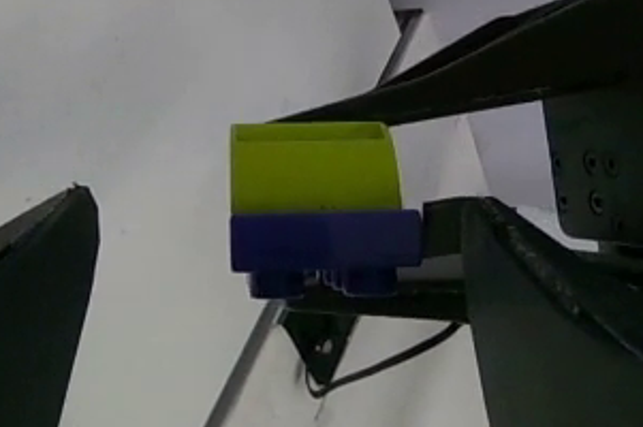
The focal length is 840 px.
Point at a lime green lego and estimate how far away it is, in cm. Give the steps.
Pixel: (291, 167)
Edges: (232, 170), (396, 164)
Size in pixels = √((396 − 232)² + (170 − 164)²) = 164 px
Physical size ≈ 3.1 cm
Distance from the camera = focal length × physical size ÷ size in pixels = 840 × 3.1 ÷ 164 = 15.9 cm
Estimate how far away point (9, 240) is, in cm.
11.6
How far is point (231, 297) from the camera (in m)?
0.538
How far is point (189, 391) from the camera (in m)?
0.495
